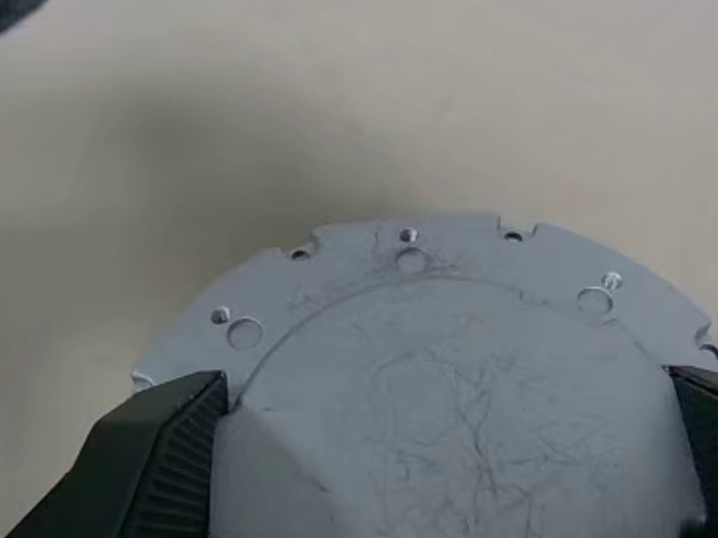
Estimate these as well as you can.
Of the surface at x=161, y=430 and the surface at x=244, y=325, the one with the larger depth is the surface at x=244, y=325.
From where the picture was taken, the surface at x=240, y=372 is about 10.1 cm away.
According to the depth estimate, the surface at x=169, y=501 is 7.5 cm from the camera.
